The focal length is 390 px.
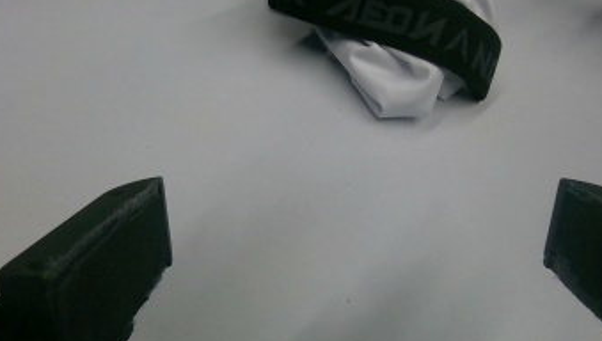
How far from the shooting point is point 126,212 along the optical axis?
2.97 inches

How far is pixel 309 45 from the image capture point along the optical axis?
0.276m

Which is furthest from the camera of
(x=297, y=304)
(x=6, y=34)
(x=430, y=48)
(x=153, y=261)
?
(x=6, y=34)

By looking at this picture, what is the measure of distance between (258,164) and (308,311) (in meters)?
0.080

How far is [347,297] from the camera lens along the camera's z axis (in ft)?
0.529

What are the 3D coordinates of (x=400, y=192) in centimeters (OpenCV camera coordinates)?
(5.2, 1.1, 19.8)

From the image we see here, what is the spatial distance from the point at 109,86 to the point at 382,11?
167 millimetres

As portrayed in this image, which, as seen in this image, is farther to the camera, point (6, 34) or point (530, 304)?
point (6, 34)

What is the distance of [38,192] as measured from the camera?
0.184m

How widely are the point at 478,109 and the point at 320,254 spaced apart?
0.499 ft

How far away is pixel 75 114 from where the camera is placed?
21.7 cm

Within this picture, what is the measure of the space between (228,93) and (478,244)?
163mm

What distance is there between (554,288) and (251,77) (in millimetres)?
202

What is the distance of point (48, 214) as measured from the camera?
0.581ft

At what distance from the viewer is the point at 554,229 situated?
8.5 centimetres

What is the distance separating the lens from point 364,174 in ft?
0.670

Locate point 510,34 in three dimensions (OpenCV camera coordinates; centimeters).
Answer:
(17.7, -11.5, 31.3)

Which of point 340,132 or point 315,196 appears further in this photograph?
point 340,132

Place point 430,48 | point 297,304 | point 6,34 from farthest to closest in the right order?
point 6,34, point 430,48, point 297,304

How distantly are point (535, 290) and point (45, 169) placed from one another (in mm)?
236

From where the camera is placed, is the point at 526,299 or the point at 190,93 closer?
the point at 526,299

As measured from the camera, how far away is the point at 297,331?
5.97 inches

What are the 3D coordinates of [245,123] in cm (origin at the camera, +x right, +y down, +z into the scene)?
(-3.1, -2.7, 22.2)
